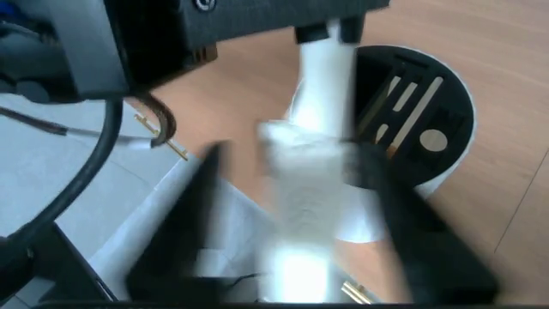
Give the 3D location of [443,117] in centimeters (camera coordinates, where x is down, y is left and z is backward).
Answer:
(-2.8, -13.2, -21.6)

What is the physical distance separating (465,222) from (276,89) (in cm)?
37.9

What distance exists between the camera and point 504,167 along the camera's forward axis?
400 millimetres

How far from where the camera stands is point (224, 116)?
0.55 metres

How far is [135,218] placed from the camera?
143.0 cm

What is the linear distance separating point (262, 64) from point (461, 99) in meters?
0.44

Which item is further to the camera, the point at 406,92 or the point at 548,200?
the point at 548,200

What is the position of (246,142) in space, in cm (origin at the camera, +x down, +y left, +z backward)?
(-1.9, 4.8, -51.1)

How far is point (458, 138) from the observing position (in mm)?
205

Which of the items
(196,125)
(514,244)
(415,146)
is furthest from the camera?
(196,125)

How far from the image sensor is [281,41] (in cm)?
61.3

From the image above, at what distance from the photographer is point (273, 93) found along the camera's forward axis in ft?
1.80

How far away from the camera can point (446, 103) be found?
0.715ft

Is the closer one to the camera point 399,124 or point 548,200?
point 399,124

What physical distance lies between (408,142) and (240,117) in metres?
0.37

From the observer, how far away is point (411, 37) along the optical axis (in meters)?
0.54

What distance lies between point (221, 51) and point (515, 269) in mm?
634

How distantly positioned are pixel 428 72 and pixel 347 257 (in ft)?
0.86

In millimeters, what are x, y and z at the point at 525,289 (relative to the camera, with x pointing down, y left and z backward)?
(164, -302, -334)

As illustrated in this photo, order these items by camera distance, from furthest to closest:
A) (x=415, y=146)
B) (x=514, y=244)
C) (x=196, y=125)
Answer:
1. (x=196, y=125)
2. (x=514, y=244)
3. (x=415, y=146)

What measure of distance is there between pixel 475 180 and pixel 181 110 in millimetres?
530

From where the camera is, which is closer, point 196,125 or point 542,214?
point 542,214

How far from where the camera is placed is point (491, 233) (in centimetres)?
36.8
